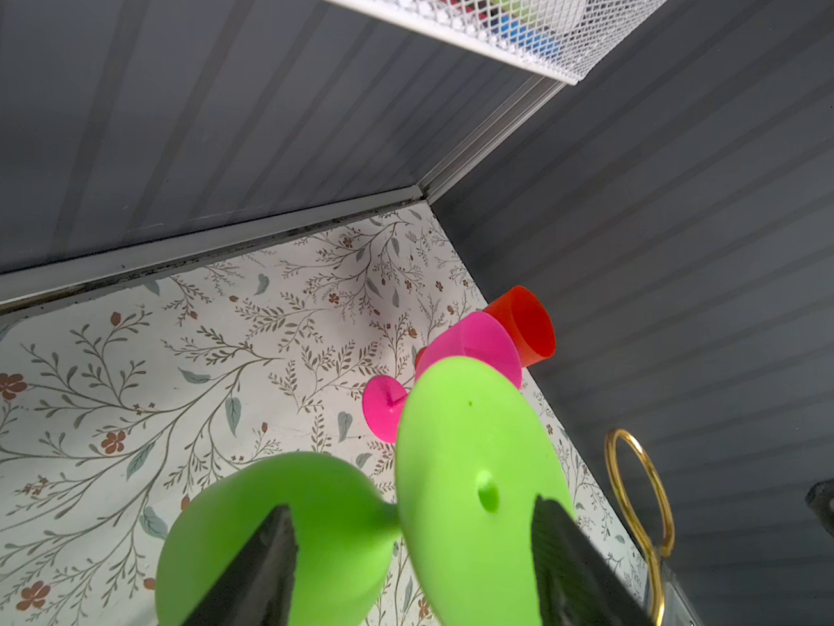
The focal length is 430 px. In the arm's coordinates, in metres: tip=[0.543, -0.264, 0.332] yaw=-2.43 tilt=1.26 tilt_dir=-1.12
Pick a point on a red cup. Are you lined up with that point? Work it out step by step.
Red cup: pixel (517, 310)
Going straight down, the gripper lands at: (406, 530)
Offset right in the picture: about 0.292 m
Offset up in the picture: about 0.284 m
Picture right, in the arm's axes = (cos(yaw), sin(yaw)) = (cos(-2.43), sin(-2.43)) = (-0.757, -0.653)
Picture up, in the arm's axes = (-sin(yaw), cos(yaw)) = (0.653, -0.757)
Move = offset right * picture right + offset up * picture up = 0.292 * (-0.757, -0.653) + 0.284 * (0.653, -0.757) = (-0.036, -0.406) m
New position = tip + move = (0.543, -0.264) + (-0.036, -0.406) = (0.507, -0.670) m
Distance to move = sqrt((-0.036)^2 + (-0.406)^2) = 0.408 m
Lined up (within 0.02 m)? 0.408 >= 0.02, so no
